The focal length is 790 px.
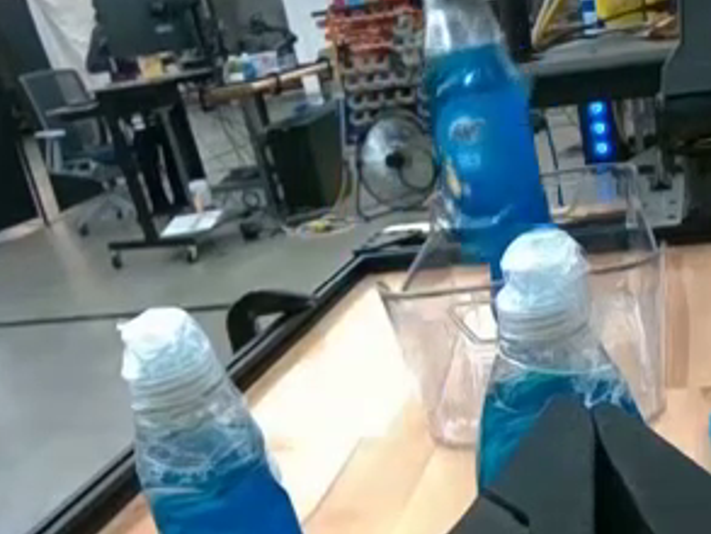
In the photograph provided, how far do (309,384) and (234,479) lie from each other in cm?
31.4

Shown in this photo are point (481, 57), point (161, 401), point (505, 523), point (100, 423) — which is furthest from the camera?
point (100, 423)

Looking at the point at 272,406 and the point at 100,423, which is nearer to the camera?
the point at 272,406

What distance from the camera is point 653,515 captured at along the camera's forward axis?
0.07m

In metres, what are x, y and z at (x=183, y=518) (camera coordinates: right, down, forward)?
(-0.053, 0.079, 0.261)

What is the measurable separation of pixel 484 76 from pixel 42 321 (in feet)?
11.94

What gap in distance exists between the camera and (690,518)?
66 millimetres

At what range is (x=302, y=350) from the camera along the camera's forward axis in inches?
25.36

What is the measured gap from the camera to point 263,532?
26.7 centimetres

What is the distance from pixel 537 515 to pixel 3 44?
533.5cm

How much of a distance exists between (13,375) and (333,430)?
10.084ft

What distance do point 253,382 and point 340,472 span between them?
175 millimetres

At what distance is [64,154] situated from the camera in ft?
15.45

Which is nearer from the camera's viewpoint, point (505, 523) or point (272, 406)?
point (505, 523)

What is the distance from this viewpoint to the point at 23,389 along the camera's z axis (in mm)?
3101

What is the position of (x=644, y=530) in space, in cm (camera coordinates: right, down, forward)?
(2.7, 2.5, 6.9)

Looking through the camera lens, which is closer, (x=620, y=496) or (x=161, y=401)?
(x=620, y=496)

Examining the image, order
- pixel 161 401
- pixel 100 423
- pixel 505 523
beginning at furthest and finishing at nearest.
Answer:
pixel 100 423, pixel 161 401, pixel 505 523

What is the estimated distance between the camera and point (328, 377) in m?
0.58

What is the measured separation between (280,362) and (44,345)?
10.224ft

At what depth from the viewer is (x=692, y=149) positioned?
0.66 m

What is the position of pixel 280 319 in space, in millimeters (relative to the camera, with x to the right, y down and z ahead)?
(-61, 46, 712)

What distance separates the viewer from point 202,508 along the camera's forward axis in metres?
0.26
